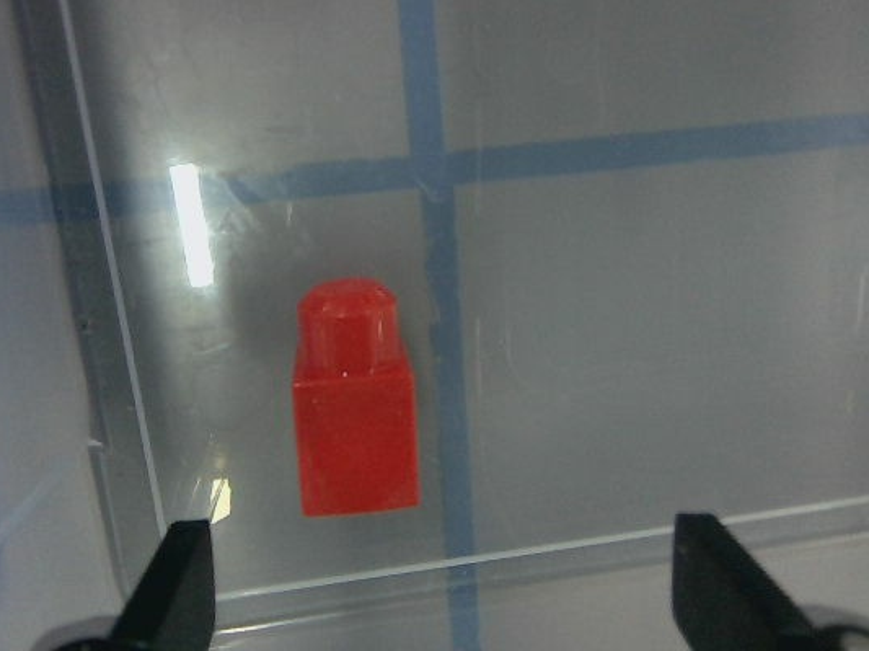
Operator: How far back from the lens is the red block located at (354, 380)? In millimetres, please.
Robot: Roughly 189 millimetres.
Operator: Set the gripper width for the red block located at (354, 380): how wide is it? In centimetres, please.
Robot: My estimate is 3.0 centimetres.
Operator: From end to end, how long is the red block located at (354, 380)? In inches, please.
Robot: That's around 2.4 inches.
